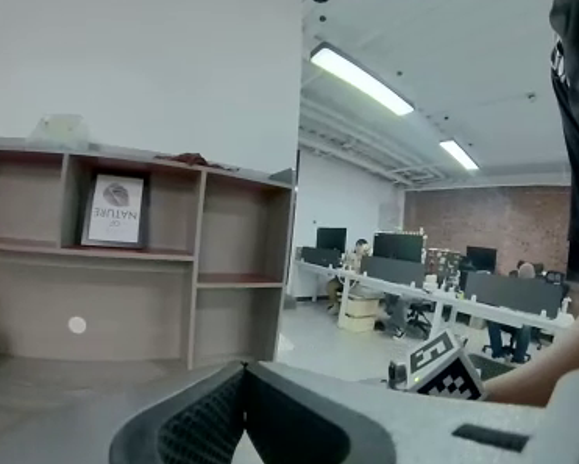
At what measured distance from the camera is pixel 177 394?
0.065m

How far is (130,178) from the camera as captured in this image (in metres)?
0.509

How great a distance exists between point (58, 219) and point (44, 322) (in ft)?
1.066

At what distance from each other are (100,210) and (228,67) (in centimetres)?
58.6

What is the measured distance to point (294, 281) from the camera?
12.234 feet

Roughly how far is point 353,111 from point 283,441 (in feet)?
11.397

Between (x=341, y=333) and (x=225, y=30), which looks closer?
(x=225, y=30)

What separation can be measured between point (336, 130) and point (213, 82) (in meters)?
3.285

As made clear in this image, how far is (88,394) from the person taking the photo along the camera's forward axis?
339mm

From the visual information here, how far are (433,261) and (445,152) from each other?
252.4 cm

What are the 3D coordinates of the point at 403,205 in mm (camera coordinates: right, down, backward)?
(2483, -587, -5079)

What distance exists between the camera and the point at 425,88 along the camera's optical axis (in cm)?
230.6

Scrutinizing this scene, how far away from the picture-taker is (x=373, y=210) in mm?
4635

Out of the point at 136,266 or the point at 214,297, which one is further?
the point at 214,297

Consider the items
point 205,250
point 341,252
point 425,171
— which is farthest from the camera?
point 425,171

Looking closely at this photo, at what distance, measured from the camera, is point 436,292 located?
2.075 m

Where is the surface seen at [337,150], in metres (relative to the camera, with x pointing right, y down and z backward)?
(0.842, -1.373, -3.992)

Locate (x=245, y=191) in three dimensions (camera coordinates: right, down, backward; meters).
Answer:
(-0.130, -0.125, -0.704)

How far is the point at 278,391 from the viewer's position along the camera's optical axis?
0.260 feet

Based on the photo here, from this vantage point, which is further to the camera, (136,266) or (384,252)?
(384,252)

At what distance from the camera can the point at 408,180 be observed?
15.407 ft

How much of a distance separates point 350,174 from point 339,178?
0.956 feet

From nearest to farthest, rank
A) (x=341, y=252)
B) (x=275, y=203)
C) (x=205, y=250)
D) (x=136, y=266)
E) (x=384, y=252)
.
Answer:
(x=136, y=266) → (x=205, y=250) → (x=275, y=203) → (x=384, y=252) → (x=341, y=252)
